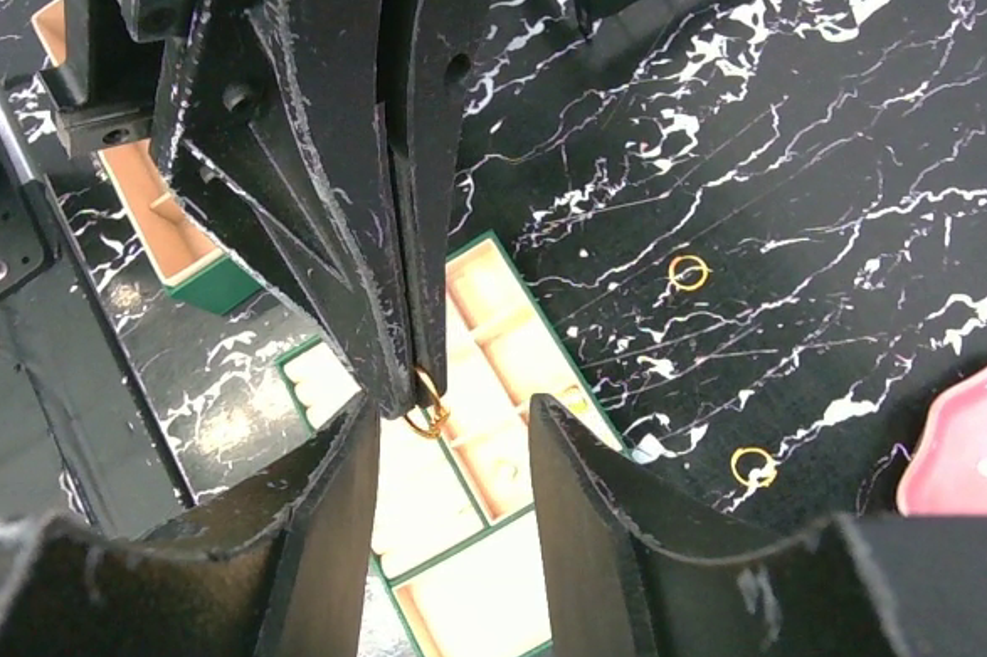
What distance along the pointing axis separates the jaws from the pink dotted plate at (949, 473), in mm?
74
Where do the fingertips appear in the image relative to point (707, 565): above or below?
above
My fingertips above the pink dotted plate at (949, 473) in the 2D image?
yes
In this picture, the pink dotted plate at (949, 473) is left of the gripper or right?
right
